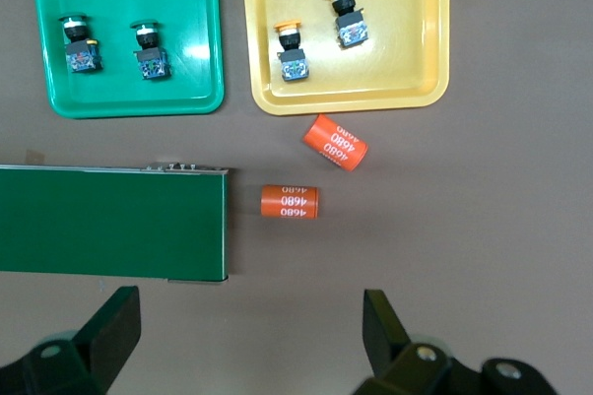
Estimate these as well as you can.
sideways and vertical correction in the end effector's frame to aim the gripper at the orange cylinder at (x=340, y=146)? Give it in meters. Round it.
right by 0.10, up by 0.04
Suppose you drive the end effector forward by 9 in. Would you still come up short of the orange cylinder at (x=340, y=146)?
Yes.
